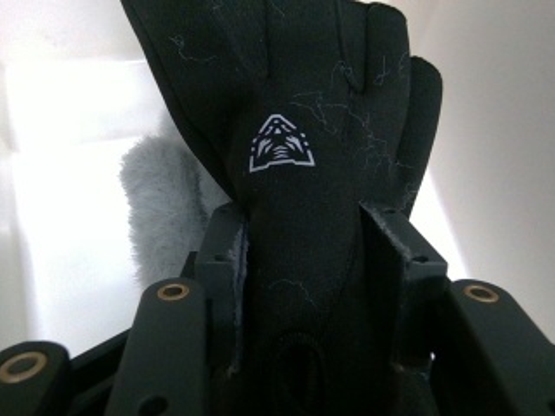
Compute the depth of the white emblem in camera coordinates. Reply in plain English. Looking through the camera, the white emblem is about 9 cm away.
